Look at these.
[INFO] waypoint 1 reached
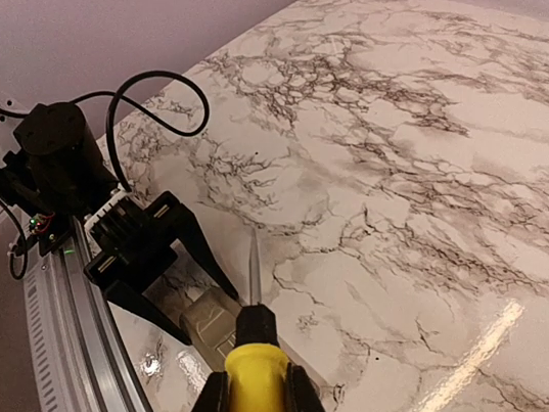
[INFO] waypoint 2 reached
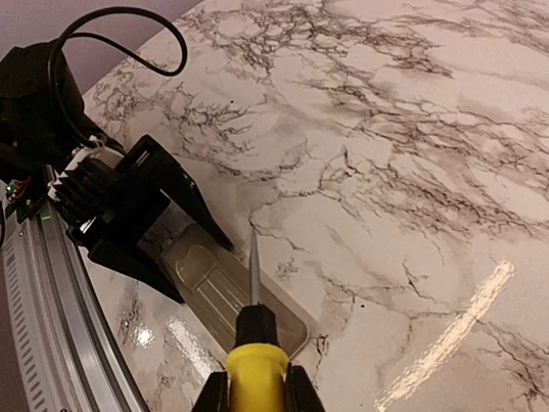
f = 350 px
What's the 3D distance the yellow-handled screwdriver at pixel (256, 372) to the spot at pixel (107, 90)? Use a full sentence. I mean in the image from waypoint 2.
Taking depth into account, the yellow-handled screwdriver at pixel (256, 372) and the spot at pixel (107, 90) are 58.8cm apart.
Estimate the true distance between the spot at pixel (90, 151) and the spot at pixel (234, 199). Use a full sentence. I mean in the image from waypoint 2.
From the spot at pixel (90, 151) to the spot at pixel (234, 199) it is 14.1cm.
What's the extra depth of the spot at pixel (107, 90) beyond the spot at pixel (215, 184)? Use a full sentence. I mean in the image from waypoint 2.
The depth gap between the spot at pixel (215, 184) and the farther spot at pixel (107, 90) is 22.3cm.
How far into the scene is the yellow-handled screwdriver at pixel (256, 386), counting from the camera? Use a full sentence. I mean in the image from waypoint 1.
From where the picture was taken, the yellow-handled screwdriver at pixel (256, 386) is about 8.3cm away.
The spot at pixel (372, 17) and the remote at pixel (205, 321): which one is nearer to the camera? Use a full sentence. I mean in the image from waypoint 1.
For the spot at pixel (372, 17) versus the remote at pixel (205, 321), closer to the camera is the remote at pixel (205, 321).
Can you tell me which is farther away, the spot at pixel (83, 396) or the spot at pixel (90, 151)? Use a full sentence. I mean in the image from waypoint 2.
Of the spot at pixel (83, 396) and the spot at pixel (90, 151), the one farther from the camera is the spot at pixel (83, 396).
